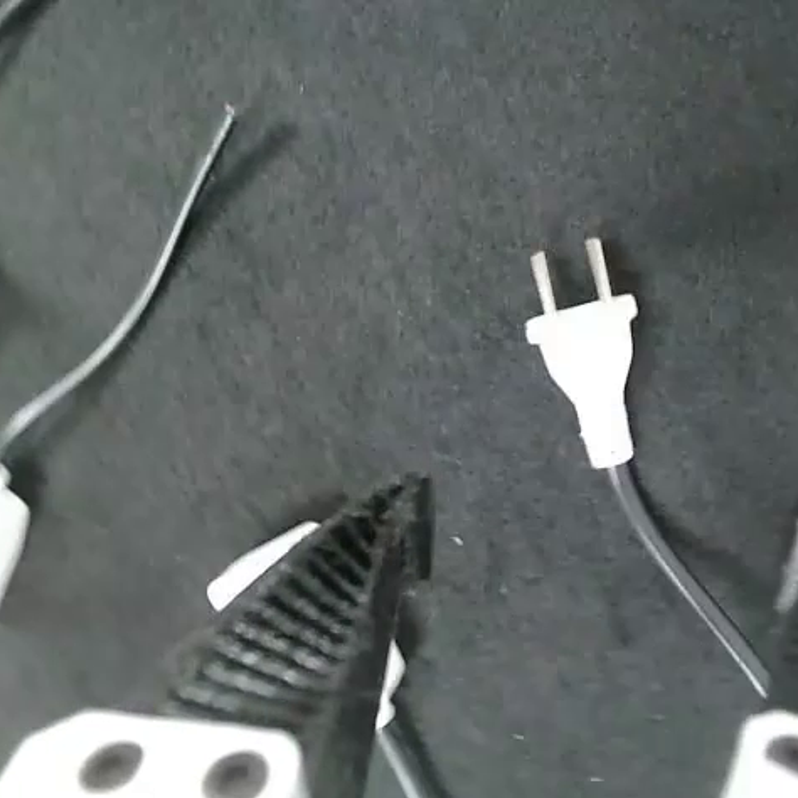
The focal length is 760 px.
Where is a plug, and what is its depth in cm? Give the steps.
Pixel: (583, 340)
Edge pixels: (540, 351), (631, 353)
Size in pixels = sqrt((631 - 540)^2 + (353 - 351)^2) = 91 px
Actual size ≈ 2.1 cm
Distance from the camera = focal length * actual size / size in pixels = 760 * 2.1 / 91 = 17.5 cm
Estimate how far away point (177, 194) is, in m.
0.196
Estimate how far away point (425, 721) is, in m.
0.213
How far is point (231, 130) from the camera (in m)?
0.188
